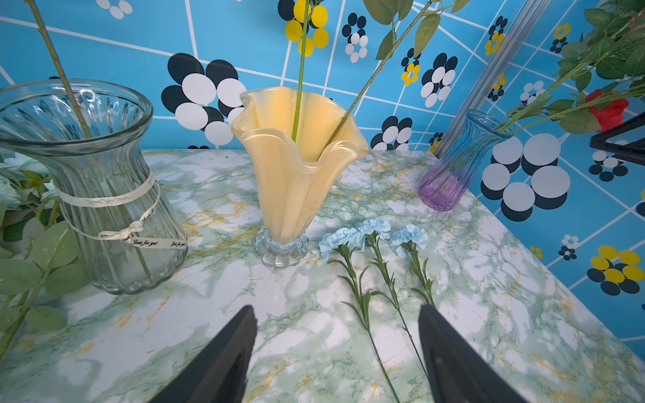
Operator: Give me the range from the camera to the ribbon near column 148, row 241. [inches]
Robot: The camera is 9.6 in from the ribbon near column 148, row 241.
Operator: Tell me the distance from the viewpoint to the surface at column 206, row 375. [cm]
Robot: That's 6.2 cm.
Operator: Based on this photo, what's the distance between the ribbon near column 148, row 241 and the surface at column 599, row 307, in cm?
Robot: Somewhere around 88.2 cm.
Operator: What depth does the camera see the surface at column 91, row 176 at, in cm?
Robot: 18.6 cm or so.
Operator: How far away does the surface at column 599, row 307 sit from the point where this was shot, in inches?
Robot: Roughly 20.4 in.
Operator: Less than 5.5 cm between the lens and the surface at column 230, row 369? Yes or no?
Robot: No.
